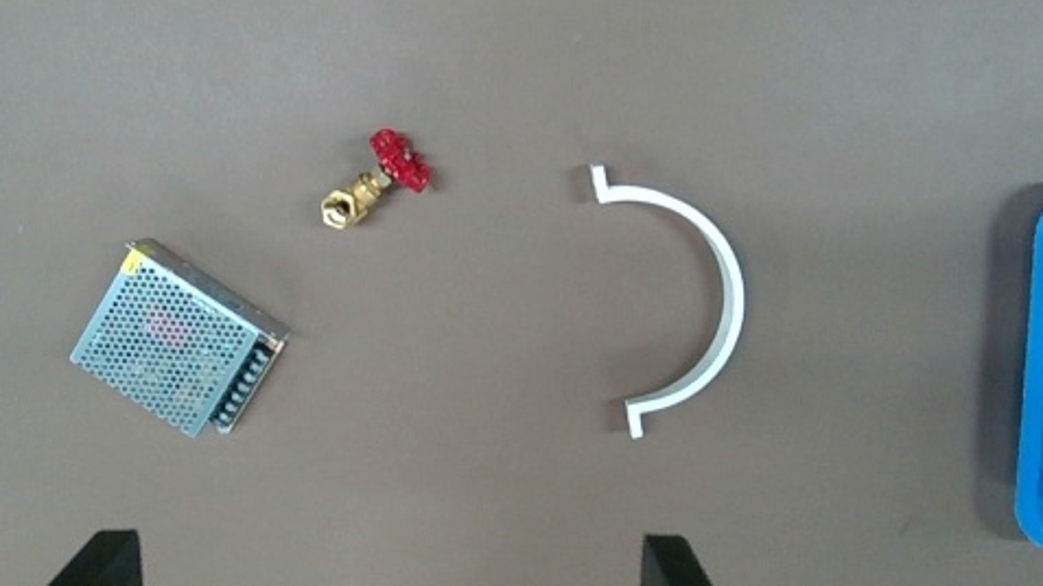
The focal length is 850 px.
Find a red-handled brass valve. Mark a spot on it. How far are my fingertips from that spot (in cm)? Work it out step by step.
Where the fingertips would meet: pixel (391, 581), depth: about 16.4 cm
Red-handled brass valve: pixel (401, 165), depth: about 57.6 cm
Forward = object depth - fingertip depth = 57.6 - 16.4 = 41.2 cm
Right of the fingertips: about -1.9 cm
Down from the fingertips: about -12.7 cm
Total distance = sqrt(forward^2 + right^2 + down^2) = sqrt(41.2^2 + (-1.9)^2 + (-12.7)^2) = 43.2 cm
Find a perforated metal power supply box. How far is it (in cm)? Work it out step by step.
Pixel: (171, 340)
Edges: (105, 296), (252, 391)
Apparent span = sqrt((252 - 105)^2 + (391 - 296)^2) = 175 px
Real span: about 12.5 cm
Depth = focal length * real span / apparent span = 850 * 12.5 / 175 = 60.7 cm
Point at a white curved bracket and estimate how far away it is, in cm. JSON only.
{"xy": [678, 392], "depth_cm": 60.5}
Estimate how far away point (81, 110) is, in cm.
62.4
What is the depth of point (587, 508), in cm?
64.8
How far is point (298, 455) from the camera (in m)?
0.656
